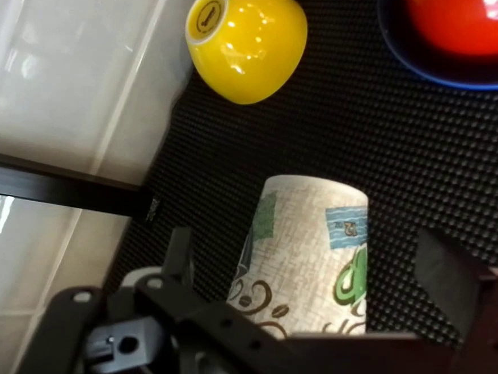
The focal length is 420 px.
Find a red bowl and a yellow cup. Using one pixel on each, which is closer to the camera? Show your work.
Red bowl: at (490, 11), depth: about 18.5 cm
Yellow cup: at (246, 28), depth: about 27.8 cm
Depths: 18.5 < 27.8
Closer: red bowl
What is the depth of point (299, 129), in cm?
28.2
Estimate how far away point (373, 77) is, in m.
0.252
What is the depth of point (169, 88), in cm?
39.6
